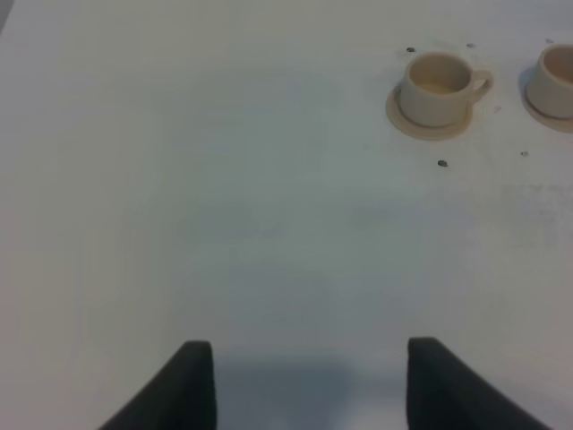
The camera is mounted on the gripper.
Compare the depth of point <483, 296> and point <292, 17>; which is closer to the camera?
point <483, 296>
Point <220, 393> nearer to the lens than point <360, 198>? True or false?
true
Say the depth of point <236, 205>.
39.4 centimetres
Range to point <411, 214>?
39.3 centimetres
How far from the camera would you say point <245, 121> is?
43.7 centimetres
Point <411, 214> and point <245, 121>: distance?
15.0 centimetres
